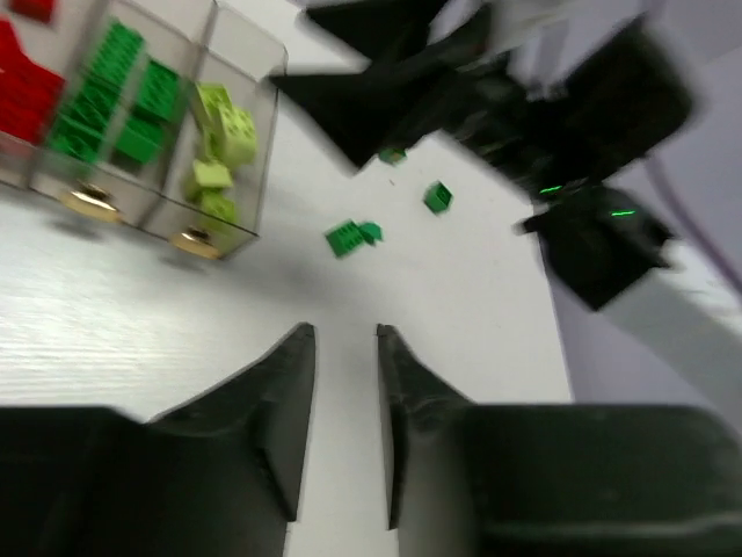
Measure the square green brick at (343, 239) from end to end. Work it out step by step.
True span: about 4.0 cm
Edges: (330, 246), (361, 231)
Apparent span = sqrt((361 - 330)^2 + (246 - 231)^2) = 34 px
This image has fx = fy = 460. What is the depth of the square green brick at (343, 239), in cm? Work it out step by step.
Depth = focal length * true span / apparent span = 460 * 4.0 / 34 = 54.1 cm
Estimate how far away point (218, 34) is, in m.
0.454
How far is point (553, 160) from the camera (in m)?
0.296
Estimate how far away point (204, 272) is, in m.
0.406
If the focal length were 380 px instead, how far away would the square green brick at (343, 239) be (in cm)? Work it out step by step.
Depth = focal length * true span / apparent span = 380 * 4.0 / 34 = 44.7 cm
